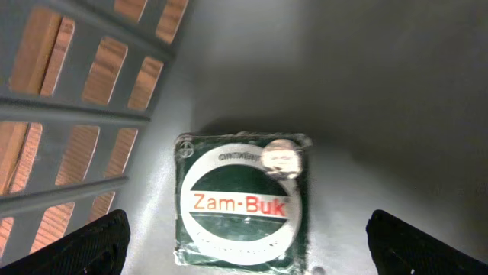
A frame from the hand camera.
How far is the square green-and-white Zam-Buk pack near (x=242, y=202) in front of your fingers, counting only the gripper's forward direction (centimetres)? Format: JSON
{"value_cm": 1.2}
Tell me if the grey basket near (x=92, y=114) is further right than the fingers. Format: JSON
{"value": false}
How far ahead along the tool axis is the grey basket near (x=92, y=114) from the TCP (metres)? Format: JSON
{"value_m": 0.021}
